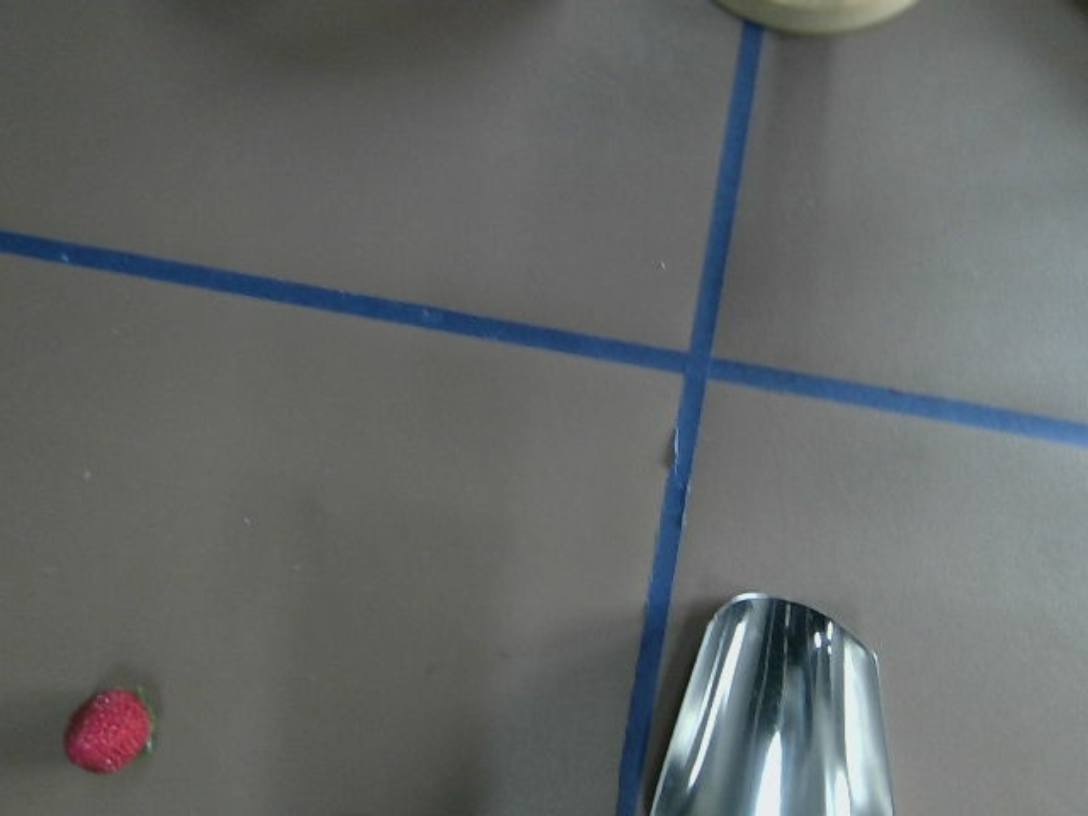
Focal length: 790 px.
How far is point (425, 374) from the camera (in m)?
0.346
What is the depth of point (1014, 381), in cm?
34.6
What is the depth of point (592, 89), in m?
0.355
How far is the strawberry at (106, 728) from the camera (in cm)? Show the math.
True span ≈ 3.1 cm
Edges: (90, 699), (127, 764)
Span in the image = √((127 - 90)² + (764 - 699)²) = 75 px
Distance = focal length · true span / span in the image = 790 · 3.1 / 75 = 32.7 cm
